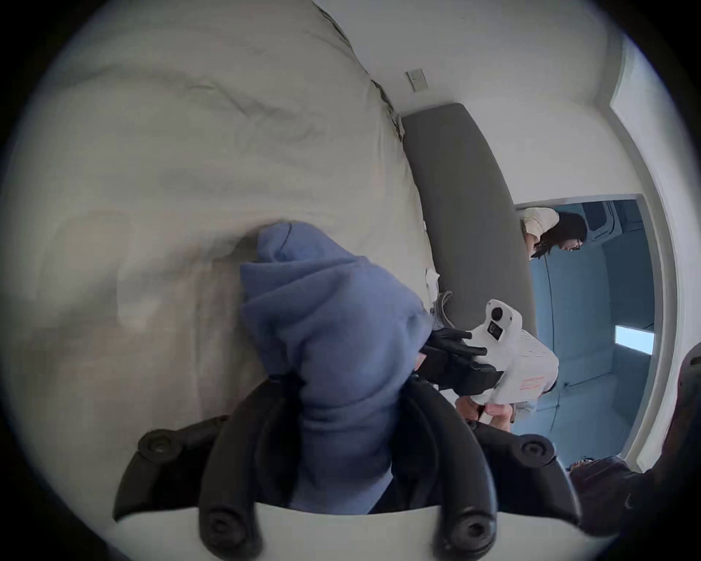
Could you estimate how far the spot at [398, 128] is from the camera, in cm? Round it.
approx. 105 cm
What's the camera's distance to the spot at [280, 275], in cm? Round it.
approx. 9 cm
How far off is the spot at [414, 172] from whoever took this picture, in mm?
approx. 1047 mm
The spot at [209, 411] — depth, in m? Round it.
approx. 0.07 m
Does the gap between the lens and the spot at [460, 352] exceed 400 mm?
no
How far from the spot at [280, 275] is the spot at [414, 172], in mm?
approx. 1206 mm
